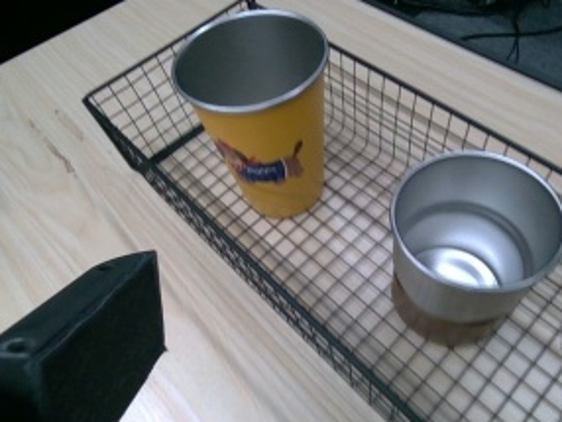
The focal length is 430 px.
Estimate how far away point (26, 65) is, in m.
0.441
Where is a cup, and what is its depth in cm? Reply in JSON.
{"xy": [248, 65], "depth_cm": 27.0}
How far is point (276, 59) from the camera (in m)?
0.269
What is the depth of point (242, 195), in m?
0.324
